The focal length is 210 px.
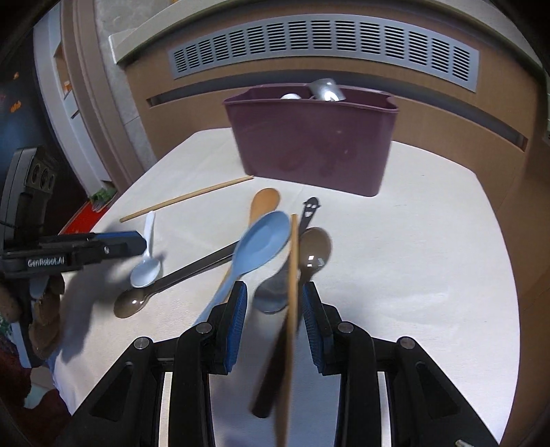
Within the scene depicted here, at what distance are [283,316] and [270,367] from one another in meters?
0.040

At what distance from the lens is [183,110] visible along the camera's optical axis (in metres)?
0.418

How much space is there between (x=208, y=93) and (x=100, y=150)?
0.418 metres

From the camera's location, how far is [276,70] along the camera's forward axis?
0.944 ft

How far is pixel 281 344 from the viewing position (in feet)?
0.442

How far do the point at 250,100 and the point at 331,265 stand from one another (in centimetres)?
17.9

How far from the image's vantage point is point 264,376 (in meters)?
0.120

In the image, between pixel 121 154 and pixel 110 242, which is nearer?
pixel 110 242

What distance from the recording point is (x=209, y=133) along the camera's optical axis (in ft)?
1.360

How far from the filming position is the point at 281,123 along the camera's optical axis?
19.6 centimetres

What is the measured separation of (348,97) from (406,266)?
0.653 feet

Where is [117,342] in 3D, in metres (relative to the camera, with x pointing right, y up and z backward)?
(-0.147, -0.102, -0.138)

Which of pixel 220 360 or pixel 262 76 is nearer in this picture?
pixel 220 360

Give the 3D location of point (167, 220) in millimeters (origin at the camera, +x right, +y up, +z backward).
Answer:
(-131, 15, -237)

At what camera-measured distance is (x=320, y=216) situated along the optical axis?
211 mm

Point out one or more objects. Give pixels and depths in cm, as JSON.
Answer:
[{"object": "wooden spoon", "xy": [264, 201], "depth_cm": 22.8}, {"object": "long dark brown spoon", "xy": [131, 304], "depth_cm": 16.5}, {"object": "blue spoon", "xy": [264, 241], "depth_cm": 18.1}, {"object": "maroon utensil holder", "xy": [312, 144], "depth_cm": 20.2}, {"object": "wooden chopstick", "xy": [292, 275], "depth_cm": 16.1}, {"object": "table", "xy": [430, 241], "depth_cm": 17.1}]

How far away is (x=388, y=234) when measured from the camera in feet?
0.607

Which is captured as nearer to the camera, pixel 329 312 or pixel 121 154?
pixel 329 312
